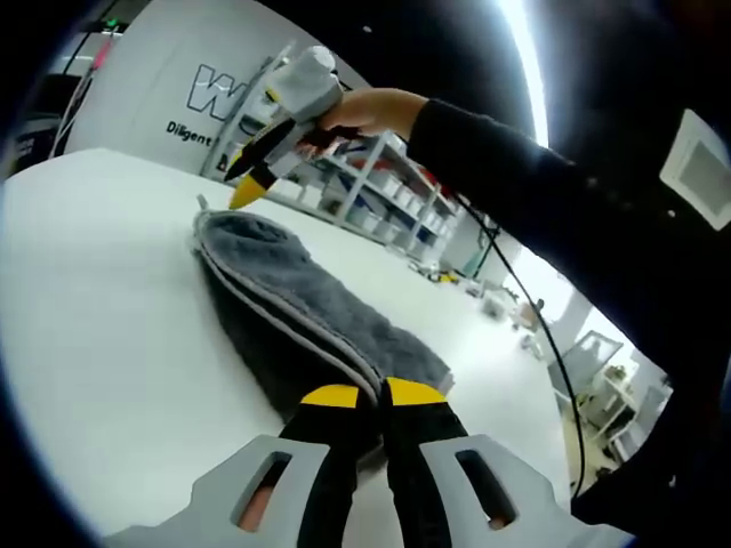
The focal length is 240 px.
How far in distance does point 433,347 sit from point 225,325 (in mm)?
280

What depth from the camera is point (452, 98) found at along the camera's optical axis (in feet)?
7.641

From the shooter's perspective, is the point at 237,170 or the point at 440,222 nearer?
the point at 237,170

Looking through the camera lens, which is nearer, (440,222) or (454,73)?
(454,73)

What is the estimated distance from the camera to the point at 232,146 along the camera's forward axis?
177.3cm

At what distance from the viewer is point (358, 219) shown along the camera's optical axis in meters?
3.196

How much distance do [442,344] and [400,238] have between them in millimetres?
3681

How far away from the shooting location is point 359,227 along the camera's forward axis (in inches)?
121.74

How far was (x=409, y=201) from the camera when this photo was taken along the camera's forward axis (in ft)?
11.150

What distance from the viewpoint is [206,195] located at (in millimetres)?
494

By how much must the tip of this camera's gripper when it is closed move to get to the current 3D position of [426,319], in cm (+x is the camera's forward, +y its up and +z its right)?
(34.4, -4.1, 11.6)

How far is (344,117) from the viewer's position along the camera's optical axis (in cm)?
22.0

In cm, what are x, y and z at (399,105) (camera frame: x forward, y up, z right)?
(21.8, 18.3, 3.2)

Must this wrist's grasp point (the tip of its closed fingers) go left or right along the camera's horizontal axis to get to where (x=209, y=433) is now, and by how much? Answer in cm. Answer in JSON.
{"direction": "left", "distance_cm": 7.5}

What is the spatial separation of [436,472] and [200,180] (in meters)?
0.920

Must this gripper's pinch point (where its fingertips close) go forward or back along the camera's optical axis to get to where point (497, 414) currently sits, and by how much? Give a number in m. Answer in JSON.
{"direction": "forward", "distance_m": 0.096}

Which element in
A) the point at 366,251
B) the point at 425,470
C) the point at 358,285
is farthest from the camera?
the point at 366,251

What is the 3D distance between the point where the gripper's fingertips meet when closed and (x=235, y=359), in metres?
0.089

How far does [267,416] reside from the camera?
0.112m

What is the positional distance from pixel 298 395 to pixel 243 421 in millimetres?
46

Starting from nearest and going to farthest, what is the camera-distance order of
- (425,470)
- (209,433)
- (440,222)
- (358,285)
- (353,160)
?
(425,470) → (209,433) → (358,285) → (353,160) → (440,222)

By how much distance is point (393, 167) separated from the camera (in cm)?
347.9

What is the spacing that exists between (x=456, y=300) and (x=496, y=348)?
0.433 meters

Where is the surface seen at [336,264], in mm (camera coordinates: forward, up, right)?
(523, 19, -72)

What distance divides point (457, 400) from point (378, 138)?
288.1cm

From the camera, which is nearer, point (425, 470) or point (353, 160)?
point (425, 470)

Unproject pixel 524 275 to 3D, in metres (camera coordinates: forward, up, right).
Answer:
(4.800, -0.063, 3.607)
